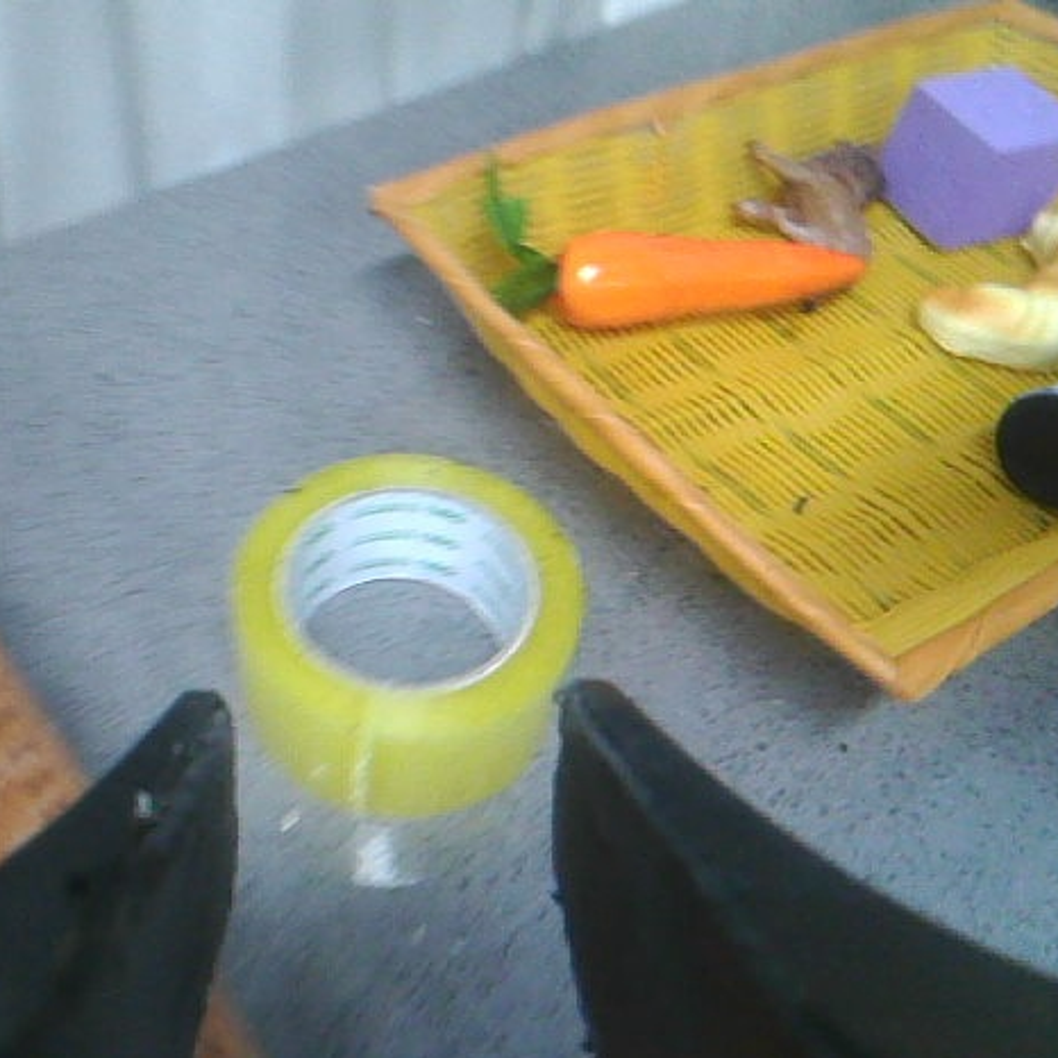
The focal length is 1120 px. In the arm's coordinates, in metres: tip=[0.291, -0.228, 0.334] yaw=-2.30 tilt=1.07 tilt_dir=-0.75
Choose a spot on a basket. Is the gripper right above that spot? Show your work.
Basket: pixel (813, 443)
Going straight down, the gripper lands: below the image
Offset right in the image ≈ 0.187 m
Offset up in the image ≈ 0.268 m
Image right, in the arm's axes = (cos(yaw), sin(yaw)) = (cos(-2.30), sin(-2.30)) = (-0.666, -0.746)
Image up, in the arm's axes = (-sin(yaw), cos(yaw)) = (0.746, -0.666)
Move = offset right * image right + offset up * image up = 0.187 * (-0.666, -0.746) + 0.268 * (0.746, -0.666) = (0.075, -0.318) m
Goal = tip + move = (0.291, -0.228) + (0.075, -0.318) = (0.366, -0.546) m
Length of the move = sqrt(0.075^2 + (-0.318)^2) = 0.327 m
Lined up (within 0.02 m)? 0.327 >= 0.02, so no
